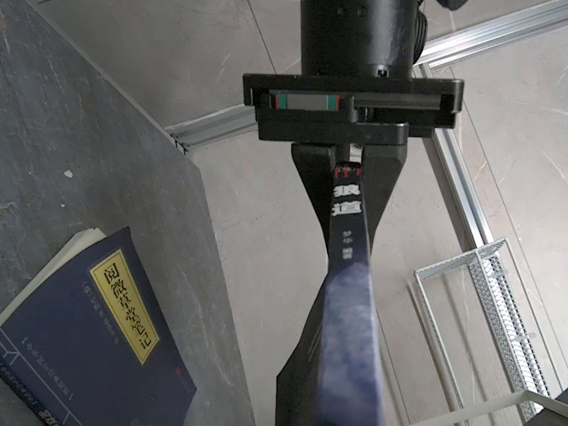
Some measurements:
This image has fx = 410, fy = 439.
Looking at this photo, what's the depth of point column 229, row 29? Tell me briefly. Answer: 23.7 inches from the camera.
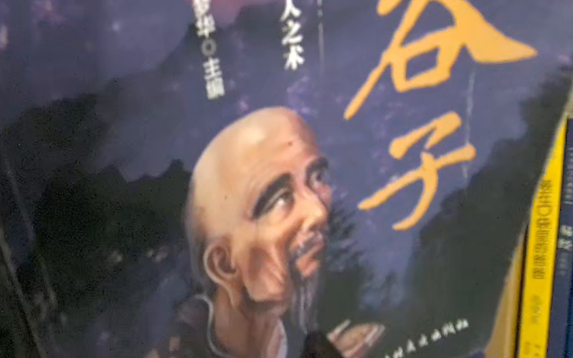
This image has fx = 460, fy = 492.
Looking at this photo, what's the depth of point column 9, row 130? Tell me briefly. Answer: 2.9 inches from the camera.
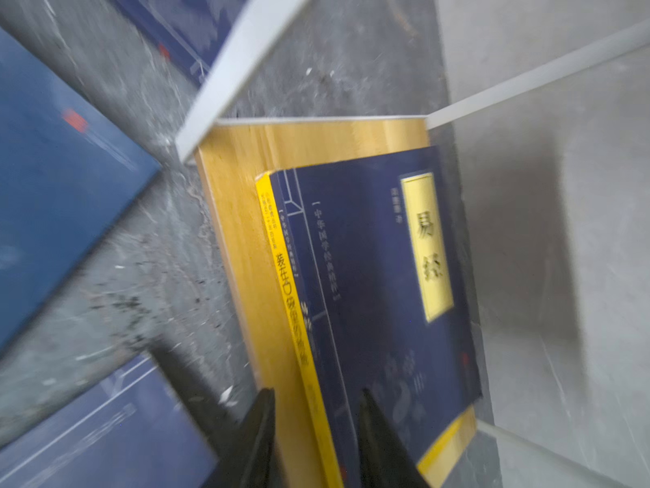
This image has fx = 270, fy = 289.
Looking at this photo, what's the depth of point column 42, row 380? Tell me briefly. Answer: 4.6 inches from the camera.
